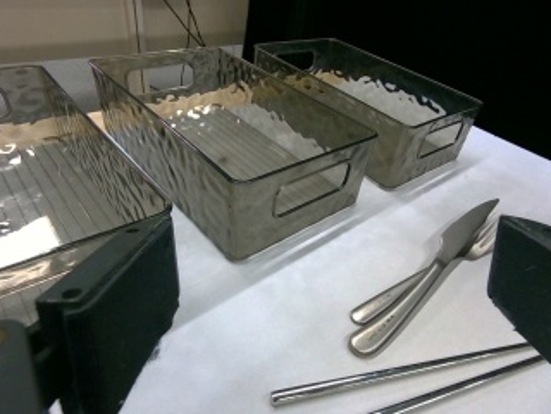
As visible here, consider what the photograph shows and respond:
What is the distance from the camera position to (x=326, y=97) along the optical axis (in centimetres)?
41.6

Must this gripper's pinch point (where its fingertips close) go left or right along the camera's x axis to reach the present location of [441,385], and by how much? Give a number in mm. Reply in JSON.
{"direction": "right", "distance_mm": 86}

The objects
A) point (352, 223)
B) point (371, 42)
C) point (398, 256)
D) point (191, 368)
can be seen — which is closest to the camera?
point (191, 368)

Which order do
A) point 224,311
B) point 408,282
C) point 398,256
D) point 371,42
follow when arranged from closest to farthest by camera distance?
point 224,311, point 408,282, point 398,256, point 371,42

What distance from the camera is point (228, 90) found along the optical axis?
48.7 cm

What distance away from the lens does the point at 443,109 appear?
1.529 feet

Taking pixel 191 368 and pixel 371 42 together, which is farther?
pixel 371 42

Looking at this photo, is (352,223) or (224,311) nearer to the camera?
(224,311)

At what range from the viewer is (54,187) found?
0.34m

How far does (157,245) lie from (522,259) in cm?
8.2

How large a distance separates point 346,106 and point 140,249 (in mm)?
351

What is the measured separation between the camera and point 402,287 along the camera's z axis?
28.5 cm

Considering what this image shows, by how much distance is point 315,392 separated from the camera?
21.7 cm

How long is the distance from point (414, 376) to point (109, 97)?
0.37 m

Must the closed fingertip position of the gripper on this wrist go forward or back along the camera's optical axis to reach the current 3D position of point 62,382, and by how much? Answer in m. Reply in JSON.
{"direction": "back", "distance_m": 0.047}

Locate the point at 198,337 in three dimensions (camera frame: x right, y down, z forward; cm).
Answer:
(-4.8, 8.2, 24.0)

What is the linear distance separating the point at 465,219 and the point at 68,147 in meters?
0.39

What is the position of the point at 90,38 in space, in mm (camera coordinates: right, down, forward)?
(-637, -582, 1341)

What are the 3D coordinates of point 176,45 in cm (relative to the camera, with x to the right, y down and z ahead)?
(-39.3, -64.5, 152.7)

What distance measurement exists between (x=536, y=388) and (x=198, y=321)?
0.22 m

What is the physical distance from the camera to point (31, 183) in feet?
1.12

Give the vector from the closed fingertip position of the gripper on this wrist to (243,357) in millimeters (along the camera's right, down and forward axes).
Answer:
(-38, 85, 119)

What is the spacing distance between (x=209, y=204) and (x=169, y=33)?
1424 mm

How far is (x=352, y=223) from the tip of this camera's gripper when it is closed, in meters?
0.24

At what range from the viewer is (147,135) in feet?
1.10

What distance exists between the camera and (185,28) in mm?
1506

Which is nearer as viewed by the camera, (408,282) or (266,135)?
(408,282)
